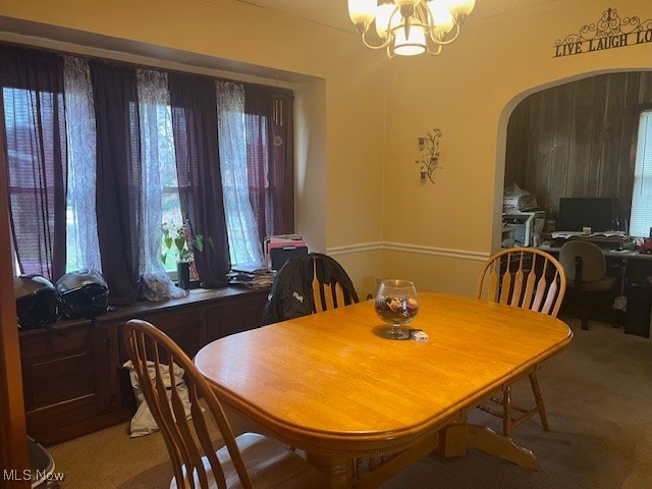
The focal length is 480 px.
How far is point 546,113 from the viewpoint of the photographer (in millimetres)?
5664

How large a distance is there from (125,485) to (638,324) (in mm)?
4401

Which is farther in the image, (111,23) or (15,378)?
(111,23)

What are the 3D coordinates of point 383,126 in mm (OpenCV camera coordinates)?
(495, -1011, 4102)

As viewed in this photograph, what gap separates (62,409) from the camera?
8.32 feet

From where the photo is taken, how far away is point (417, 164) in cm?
394

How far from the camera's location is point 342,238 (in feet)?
12.9

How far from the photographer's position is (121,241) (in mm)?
2994

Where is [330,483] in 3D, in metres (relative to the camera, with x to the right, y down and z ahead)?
(0.01, 0.77, 1.54)

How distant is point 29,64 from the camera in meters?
2.61

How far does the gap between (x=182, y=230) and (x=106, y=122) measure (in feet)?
2.73

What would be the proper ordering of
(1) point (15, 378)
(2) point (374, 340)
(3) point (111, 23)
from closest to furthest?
1. (1) point (15, 378)
2. (2) point (374, 340)
3. (3) point (111, 23)

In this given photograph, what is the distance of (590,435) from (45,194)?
3339 mm

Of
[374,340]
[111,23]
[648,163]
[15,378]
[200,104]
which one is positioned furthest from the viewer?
[648,163]

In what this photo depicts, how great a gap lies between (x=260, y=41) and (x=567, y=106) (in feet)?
12.9

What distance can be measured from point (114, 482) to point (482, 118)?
322 cm

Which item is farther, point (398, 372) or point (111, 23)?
point (111, 23)

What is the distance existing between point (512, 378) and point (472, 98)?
8.41 feet

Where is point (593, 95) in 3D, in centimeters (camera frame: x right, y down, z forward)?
(295, -165, 527)

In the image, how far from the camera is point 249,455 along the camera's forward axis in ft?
5.20

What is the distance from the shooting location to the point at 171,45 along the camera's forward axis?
9.36 ft

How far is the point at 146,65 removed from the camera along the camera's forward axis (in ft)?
10.0

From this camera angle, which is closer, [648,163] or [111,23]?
[111,23]
